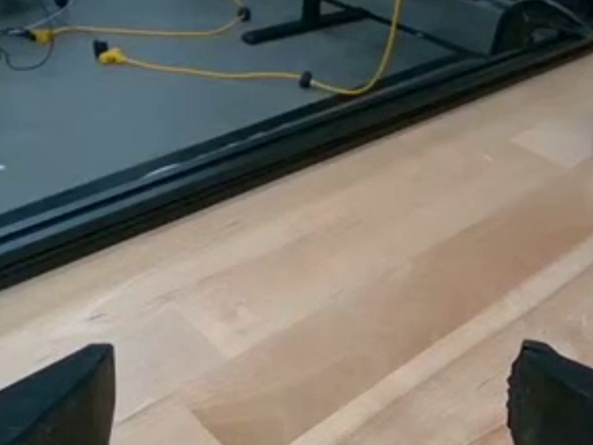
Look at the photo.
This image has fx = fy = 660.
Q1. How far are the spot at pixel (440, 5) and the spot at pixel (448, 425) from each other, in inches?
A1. 135 in.

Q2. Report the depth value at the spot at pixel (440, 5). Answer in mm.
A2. 3415 mm.

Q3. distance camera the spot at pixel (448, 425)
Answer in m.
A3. 0.27 m.

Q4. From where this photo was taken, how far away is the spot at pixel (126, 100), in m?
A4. 2.28 m.

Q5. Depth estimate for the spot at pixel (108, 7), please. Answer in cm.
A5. 299 cm.

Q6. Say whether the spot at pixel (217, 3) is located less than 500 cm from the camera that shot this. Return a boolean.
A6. True

